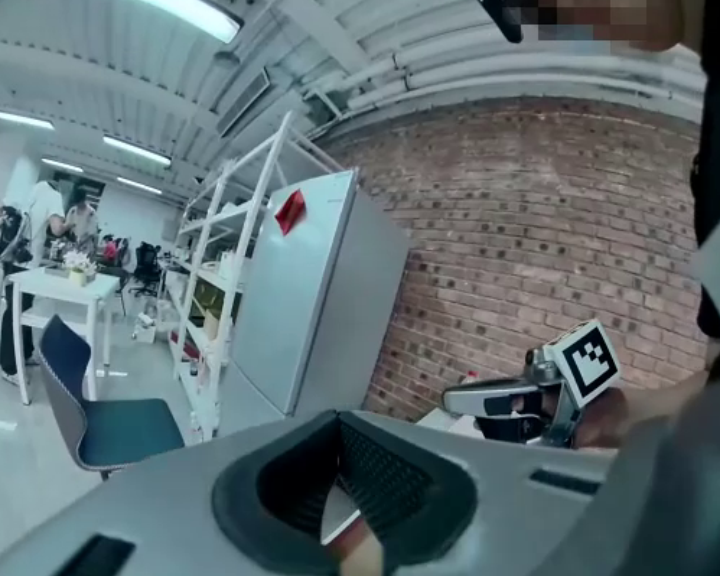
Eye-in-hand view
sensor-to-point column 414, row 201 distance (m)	1.21
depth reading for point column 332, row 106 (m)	1.38
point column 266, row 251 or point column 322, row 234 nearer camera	point column 322, row 234
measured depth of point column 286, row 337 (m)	0.69
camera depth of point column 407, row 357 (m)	1.05
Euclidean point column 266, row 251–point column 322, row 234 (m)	0.33
